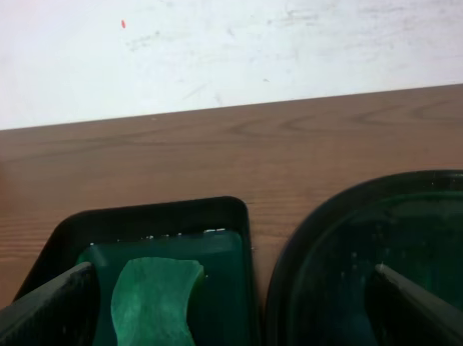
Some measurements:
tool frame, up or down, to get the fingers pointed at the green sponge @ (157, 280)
down
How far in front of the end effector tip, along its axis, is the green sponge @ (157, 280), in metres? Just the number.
0.121
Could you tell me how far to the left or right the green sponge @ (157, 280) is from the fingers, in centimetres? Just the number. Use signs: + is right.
-5.9
